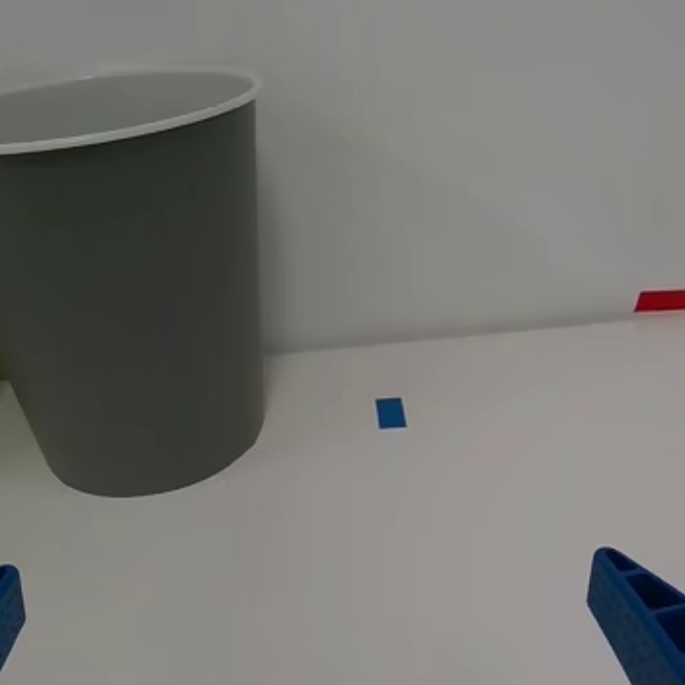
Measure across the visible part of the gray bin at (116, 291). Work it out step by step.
Actual size ≈ 28.3 cm
Edges: (70, 81), (116, 496)
Size in the image = √((116 - 70)² + (496 - 81)²) = 418 px
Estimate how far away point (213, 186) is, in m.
0.409
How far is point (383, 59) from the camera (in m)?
0.532
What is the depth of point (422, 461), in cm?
49.5
